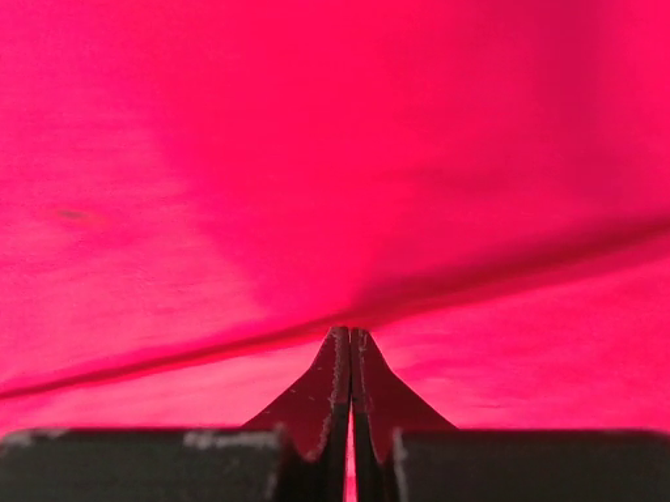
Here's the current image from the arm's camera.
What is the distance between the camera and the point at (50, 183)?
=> 154 millimeters
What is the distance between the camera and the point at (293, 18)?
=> 116 millimeters
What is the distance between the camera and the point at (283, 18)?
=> 116 millimeters
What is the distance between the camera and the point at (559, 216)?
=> 130 millimeters
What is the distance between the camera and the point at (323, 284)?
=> 156 millimeters
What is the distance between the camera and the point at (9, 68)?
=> 135 millimeters
